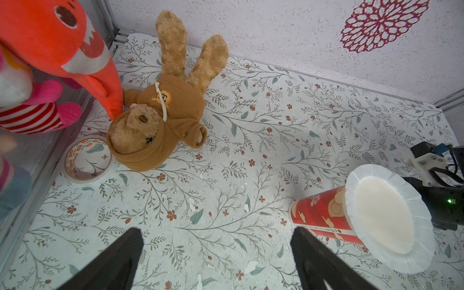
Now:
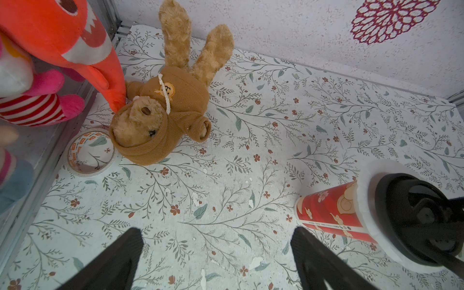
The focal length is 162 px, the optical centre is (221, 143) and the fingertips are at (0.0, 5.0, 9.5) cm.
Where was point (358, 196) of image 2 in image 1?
[346, 200]
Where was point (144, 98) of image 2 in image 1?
[141, 106]
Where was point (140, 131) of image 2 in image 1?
[137, 138]
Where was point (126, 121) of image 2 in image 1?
[123, 129]
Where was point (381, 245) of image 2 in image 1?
[368, 247]
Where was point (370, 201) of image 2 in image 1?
[358, 205]
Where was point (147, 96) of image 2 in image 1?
[144, 104]
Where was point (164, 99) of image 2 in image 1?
[161, 106]
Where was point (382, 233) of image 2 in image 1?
[369, 236]
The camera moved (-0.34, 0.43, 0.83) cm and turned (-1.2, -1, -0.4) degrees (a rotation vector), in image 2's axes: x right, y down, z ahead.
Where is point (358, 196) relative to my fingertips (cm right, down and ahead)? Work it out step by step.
In image 1: (346, 200)
Lens distortion: small
Without the rotation = (346, 200) rotated by (1.2, 1, 0.4) degrees = (349, 198)
Disparity in x = 349 - 358 = -9 px, too small to triangulate
Estimated depth ~ 19.1 cm
Right of the camera ~ 16.2 cm
Down from the camera ~ 5.9 cm
Offset = (right, down, depth) - fingertips = (16.2, 5.9, 19.1) - (0.0, 5.0, 9.5) = (16.2, 0.9, 9.6) cm
If I closed now, would that point be between the fingertips? no
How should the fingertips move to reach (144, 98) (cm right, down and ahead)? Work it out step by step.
In image 1: (141, 106)
Lens distortion: small
Without the rotation = (141, 106) rotated by (1.2, 1, 0.4) degrees = (144, 102)
Disparity in y = 102 - 98 = 4 px, too small to triangulate
Estimated depth ~ 26.7 cm
Right of the camera ~ -12.6 cm
Down from the camera ~ -6.9 cm
Offset = (right, down, depth) - fingertips = (-12.6, -6.9, 26.7) - (0.0, 5.0, 9.5) = (-12.6, -11.9, 17.2) cm
If I closed now, would that point be between the fingertips? no
